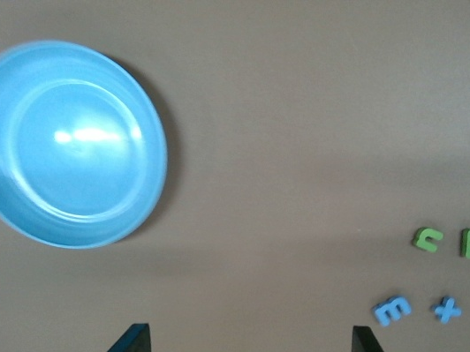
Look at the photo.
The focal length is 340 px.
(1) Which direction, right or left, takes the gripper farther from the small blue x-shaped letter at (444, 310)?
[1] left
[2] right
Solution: 1
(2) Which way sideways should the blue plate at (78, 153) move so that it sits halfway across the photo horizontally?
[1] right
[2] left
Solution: 1
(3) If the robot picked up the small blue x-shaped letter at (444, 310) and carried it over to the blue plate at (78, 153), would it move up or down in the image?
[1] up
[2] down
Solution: 1
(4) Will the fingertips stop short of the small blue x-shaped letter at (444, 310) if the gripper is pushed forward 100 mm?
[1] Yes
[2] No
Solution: 1
